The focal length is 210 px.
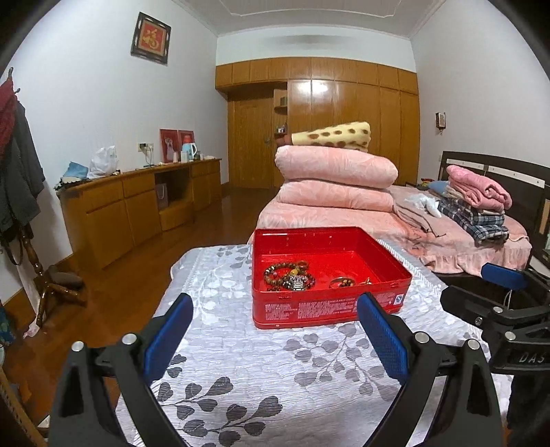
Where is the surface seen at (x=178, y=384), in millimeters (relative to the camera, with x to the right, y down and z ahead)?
(-110, 172, 177)

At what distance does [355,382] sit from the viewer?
7.30 inches

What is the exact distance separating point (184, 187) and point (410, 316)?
93.18 inches

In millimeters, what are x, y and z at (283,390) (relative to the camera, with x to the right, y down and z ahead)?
(9, 171, 185)

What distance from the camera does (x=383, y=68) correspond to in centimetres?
238.3

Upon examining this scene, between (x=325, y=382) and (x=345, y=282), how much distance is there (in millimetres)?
198

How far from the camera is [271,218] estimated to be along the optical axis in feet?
3.073

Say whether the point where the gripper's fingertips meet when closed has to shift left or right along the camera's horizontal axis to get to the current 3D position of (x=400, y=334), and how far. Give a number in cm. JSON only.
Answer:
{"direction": "right", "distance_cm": 5.4}

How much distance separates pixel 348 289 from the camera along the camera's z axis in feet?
0.850

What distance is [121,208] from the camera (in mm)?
1262

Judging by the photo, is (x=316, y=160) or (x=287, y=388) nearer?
(x=287, y=388)

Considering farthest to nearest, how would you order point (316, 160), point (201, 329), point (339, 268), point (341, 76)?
point (341, 76) > point (316, 160) > point (339, 268) > point (201, 329)

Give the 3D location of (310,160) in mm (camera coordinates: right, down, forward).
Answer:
(175, -364, 987)

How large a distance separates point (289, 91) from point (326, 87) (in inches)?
23.96

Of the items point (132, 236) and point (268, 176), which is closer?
point (132, 236)

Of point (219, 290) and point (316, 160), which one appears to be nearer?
point (219, 290)

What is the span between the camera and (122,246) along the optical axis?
130.0cm

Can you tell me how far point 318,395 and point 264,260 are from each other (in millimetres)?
319

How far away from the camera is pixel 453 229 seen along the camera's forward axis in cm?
81.5

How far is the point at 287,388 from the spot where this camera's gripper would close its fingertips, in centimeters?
14.7

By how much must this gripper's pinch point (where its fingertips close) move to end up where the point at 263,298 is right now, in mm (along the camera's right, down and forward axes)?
(-14, 45, 125)

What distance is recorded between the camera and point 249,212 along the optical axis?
97.91 inches

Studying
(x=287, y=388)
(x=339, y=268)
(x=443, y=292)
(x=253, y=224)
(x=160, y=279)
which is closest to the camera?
(x=443, y=292)

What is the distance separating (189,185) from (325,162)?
1700 mm

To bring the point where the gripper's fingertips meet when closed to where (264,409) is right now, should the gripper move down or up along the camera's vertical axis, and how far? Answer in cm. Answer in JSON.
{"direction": "down", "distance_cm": 14.4}

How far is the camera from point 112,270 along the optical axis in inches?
47.64

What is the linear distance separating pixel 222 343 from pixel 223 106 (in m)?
4.233
